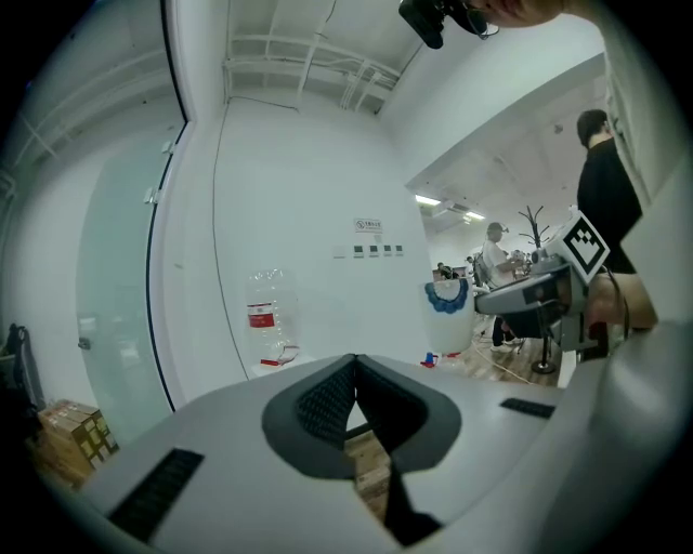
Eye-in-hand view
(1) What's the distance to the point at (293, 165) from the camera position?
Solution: 110.7 cm
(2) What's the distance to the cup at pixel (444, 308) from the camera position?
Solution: 17.4 cm
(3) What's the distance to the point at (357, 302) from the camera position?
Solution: 118.0 cm
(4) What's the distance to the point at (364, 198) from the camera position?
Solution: 132.9 cm
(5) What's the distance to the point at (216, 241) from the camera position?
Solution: 83.7 cm
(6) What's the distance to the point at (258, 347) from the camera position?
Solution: 67.6 cm
